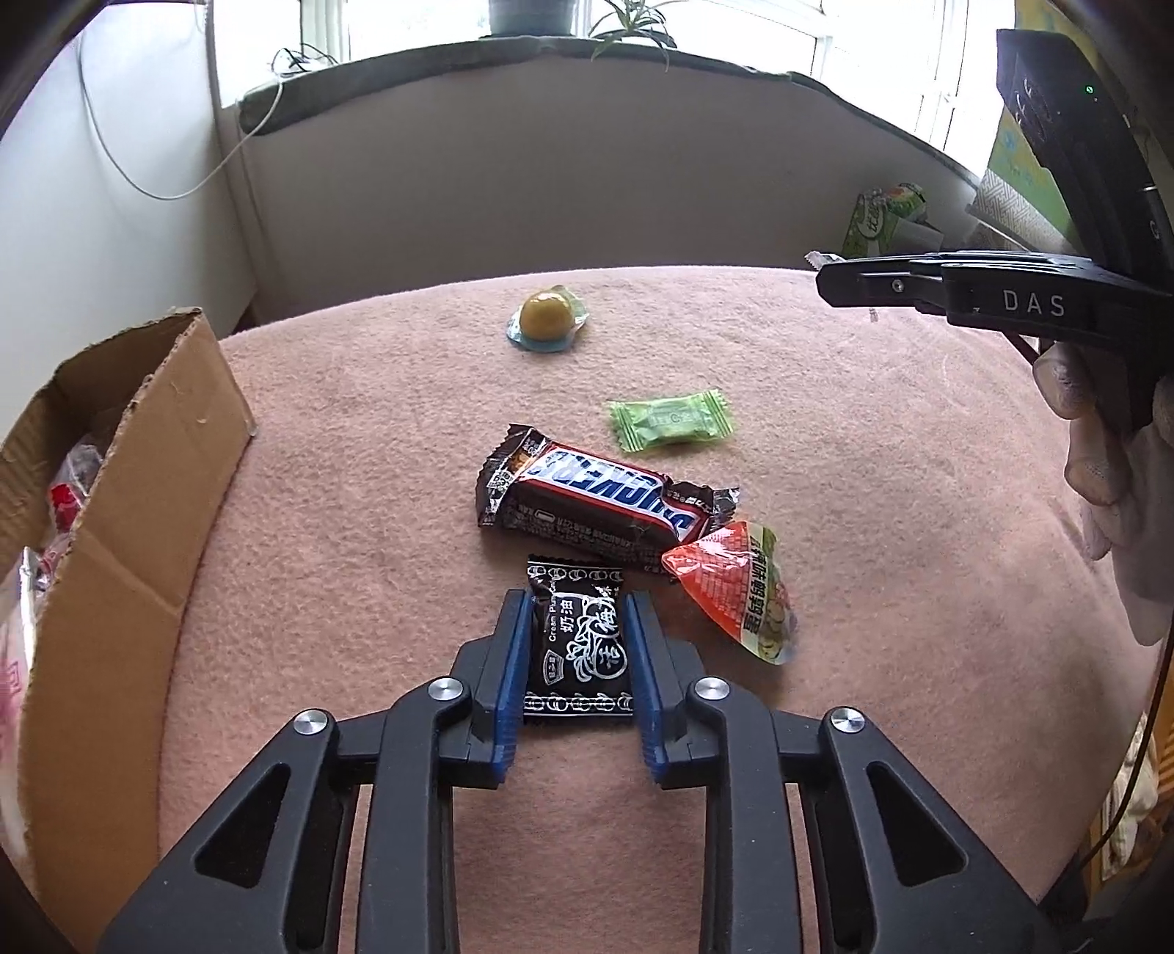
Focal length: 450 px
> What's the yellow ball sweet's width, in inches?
1.0
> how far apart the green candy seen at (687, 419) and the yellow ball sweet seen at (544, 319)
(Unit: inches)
3.2
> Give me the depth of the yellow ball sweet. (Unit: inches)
7.7
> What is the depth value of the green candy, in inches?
6.7
